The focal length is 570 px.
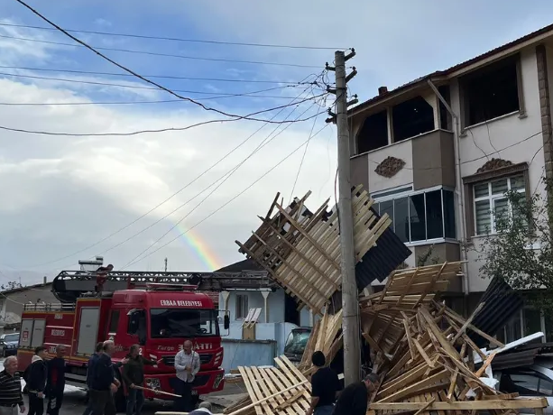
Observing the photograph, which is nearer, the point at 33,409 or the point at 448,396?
the point at 448,396

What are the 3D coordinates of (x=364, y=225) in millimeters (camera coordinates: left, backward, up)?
(-1577, -10070, -314)

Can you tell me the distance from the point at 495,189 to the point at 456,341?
7.59 meters

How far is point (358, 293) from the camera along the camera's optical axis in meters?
9.96

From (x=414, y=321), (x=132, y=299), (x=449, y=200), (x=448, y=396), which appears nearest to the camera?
(x=448, y=396)

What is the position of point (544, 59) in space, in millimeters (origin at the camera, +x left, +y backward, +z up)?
(-6933, -14424, 3817)

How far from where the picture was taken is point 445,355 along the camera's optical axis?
7.95 metres

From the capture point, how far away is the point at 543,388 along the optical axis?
7.17 m

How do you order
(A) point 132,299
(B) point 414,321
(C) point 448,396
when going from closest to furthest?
1. (C) point 448,396
2. (B) point 414,321
3. (A) point 132,299

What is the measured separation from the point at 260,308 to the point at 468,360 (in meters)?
18.1

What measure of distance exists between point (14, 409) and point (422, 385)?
594 cm

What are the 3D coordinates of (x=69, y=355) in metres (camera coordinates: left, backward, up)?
(5.30, -14.88, -3.82)

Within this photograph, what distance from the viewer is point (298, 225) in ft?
37.1

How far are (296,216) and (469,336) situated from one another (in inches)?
157

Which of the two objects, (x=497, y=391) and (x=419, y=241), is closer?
(x=497, y=391)

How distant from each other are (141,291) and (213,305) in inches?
71.3

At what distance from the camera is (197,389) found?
511 inches

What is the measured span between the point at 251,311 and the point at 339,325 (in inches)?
614

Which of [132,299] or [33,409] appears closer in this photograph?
[33,409]

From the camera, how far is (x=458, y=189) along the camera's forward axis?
635 inches

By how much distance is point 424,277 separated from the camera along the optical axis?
10.5m

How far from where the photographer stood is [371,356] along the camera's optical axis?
1066cm

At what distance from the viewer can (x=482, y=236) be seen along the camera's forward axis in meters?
15.2
